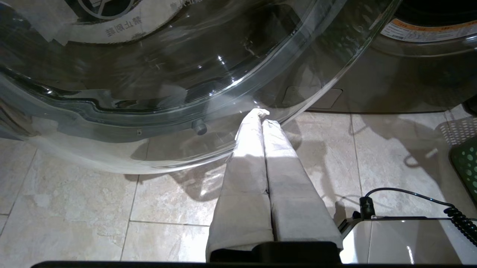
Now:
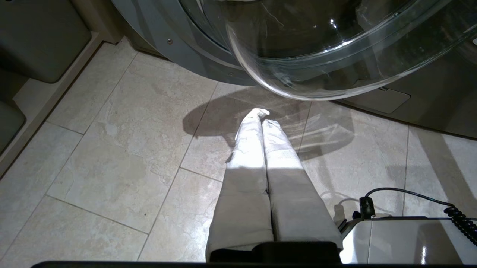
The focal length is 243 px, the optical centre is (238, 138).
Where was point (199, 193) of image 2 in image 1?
[156, 244]
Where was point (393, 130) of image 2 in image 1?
[337, 122]
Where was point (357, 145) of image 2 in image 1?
[306, 147]
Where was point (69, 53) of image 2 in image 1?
out of view
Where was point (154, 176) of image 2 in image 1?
[103, 239]
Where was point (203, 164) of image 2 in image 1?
[154, 210]
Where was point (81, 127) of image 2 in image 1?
[4, 207]
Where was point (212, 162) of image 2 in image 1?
[164, 206]
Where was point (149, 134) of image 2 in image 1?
[88, 193]
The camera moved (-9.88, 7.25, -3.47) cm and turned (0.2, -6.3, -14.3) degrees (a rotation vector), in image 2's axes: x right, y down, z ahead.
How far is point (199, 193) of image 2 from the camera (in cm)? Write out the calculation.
Match in image 1: (156, 244)
Lens distortion: small
Corrected for the turn = (156, 244) rotated by (-0.2, 6.3, 14.3) degrees = (162, 222)
Parallax in x = 162 − 199 = -37 px
Pixels from centre = 162 − 238 = -76 px
Depth = (focal length × move right − pixels from centre × move ahead) / parallax = (243 × (-9.88) − (-76) × (-3.47)) / (-37) = (-2400.84 − 263.72) / (-37) = -2664.56 / (-37) = 72.0 cm
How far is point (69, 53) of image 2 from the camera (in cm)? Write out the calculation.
Match in image 1: out of view, so can't triangulate
Estimated depth ≈ 80.3 cm
